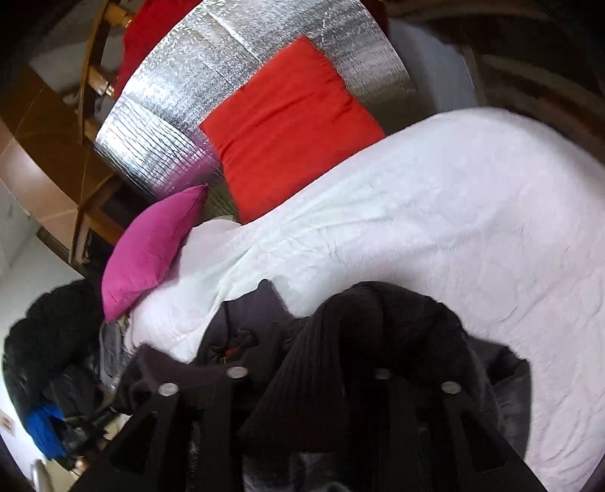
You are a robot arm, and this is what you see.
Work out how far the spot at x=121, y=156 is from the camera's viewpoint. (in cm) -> ~59.0cm.
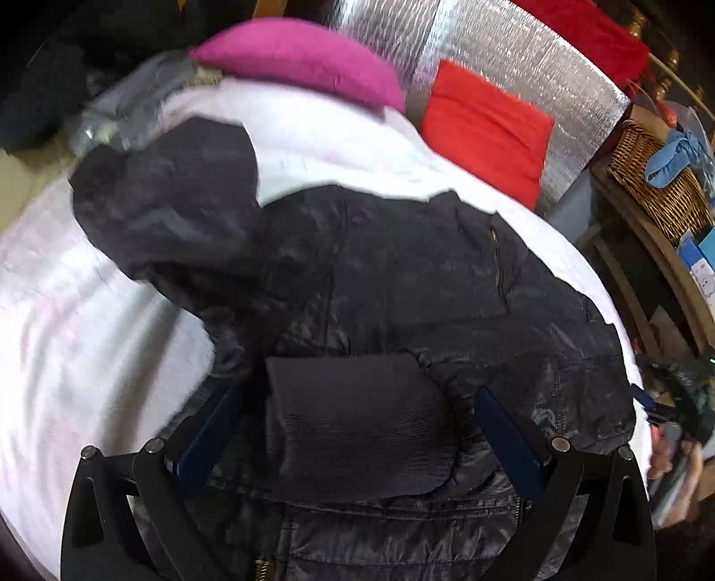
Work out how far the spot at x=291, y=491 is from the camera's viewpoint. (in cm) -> ~10.2cm.
